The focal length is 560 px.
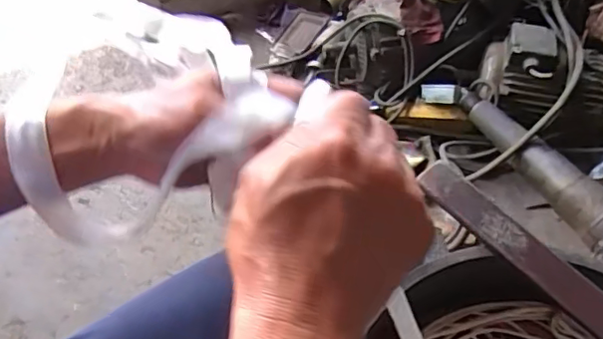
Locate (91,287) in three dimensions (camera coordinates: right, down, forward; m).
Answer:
(-0.345, 0.194, 0.949)

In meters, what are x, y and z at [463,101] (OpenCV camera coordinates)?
(0.300, -0.126, 1.027)

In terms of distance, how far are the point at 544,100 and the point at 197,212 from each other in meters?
0.659

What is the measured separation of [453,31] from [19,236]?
87.3cm

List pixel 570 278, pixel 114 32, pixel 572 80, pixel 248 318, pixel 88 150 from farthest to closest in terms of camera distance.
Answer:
pixel 114 32
pixel 572 80
pixel 570 278
pixel 88 150
pixel 248 318

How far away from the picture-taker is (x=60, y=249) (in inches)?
38.96

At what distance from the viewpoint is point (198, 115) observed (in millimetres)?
336

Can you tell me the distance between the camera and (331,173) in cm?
23.9

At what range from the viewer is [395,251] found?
25.2cm

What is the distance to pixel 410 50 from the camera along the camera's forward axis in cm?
106.4

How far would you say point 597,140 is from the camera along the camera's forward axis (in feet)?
3.454

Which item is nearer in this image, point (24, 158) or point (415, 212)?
point (415, 212)

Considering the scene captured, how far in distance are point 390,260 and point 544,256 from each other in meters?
0.279

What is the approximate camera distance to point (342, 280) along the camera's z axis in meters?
0.242

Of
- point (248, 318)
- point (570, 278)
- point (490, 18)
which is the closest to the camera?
point (248, 318)

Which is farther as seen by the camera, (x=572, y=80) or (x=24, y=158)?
(x=572, y=80)

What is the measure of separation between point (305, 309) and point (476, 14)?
1061mm

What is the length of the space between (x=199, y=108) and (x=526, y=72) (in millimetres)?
818

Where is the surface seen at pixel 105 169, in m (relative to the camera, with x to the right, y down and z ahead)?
(-0.135, 0.000, 0.395)

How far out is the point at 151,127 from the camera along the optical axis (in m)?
0.348

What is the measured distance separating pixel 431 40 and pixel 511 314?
0.669 meters

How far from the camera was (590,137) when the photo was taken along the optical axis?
1052 millimetres

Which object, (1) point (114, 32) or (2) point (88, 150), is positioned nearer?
(2) point (88, 150)
